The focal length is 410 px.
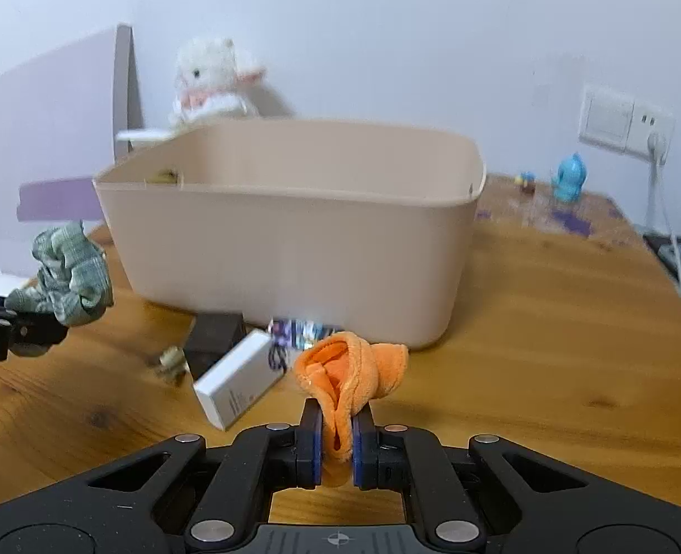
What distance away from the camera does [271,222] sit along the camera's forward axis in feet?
0.810

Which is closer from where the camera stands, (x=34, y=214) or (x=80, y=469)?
(x=80, y=469)

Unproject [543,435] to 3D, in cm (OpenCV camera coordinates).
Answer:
(13.1, 9.9, 22.9)

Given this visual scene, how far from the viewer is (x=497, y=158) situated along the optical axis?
63.9 cm

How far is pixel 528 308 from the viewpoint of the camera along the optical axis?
34.1 cm

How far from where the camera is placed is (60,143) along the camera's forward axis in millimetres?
700

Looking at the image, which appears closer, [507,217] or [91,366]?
[91,366]

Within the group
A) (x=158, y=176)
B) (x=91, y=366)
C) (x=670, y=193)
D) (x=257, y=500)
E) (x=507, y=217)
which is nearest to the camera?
(x=257, y=500)

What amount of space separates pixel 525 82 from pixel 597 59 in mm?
135

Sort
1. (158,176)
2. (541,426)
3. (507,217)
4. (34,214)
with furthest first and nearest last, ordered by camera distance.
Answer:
(34,214) > (507,217) > (158,176) > (541,426)

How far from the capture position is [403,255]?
0.241 metres

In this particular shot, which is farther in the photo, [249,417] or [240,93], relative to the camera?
[240,93]

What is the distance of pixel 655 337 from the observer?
0.302 metres

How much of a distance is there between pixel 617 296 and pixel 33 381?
1.805 feet

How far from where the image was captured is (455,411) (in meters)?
0.251

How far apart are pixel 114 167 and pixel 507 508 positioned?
37.7 cm

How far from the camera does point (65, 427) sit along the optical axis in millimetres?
234

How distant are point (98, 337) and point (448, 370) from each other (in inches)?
11.44

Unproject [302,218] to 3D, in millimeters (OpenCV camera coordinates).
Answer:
(-22, -34, 240)

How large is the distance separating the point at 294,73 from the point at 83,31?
1.637 feet

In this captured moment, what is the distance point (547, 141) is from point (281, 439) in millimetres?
672

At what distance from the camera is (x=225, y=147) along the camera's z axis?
0.447 metres

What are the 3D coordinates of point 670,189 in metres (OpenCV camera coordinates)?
(0.591, -0.175, 0.565)
